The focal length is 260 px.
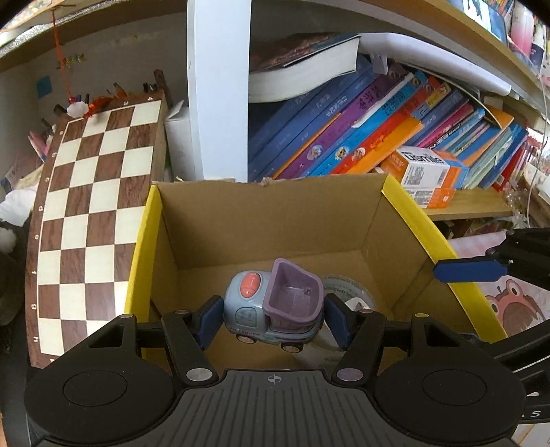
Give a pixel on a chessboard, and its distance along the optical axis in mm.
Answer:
(93, 213), 186 mm

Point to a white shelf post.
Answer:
[220, 89]

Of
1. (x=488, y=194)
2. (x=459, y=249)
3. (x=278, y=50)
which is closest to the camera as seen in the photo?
(x=278, y=50)

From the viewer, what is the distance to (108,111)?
0.216 m

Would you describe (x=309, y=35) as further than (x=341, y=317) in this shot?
Yes

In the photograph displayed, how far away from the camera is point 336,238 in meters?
0.301

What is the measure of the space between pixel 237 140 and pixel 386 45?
0.158 m

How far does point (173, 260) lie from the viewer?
25.7cm

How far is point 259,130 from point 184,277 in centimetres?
19.2

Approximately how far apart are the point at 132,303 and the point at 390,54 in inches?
11.31

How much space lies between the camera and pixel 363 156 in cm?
33.7

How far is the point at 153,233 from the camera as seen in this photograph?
0.599 ft

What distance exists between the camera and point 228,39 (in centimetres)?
13.7

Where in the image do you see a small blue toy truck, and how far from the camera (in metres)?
(271,309), 0.119 metres

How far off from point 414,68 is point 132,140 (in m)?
0.353

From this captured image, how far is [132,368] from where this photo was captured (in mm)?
57

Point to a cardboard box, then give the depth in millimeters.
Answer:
(261,220), 256 millimeters

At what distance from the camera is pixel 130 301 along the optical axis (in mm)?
123

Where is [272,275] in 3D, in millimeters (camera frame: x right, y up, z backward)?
(-2, -20, -133)

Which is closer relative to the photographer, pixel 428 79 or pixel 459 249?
pixel 428 79

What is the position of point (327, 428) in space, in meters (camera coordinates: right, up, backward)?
(0.011, -0.040, -0.042)
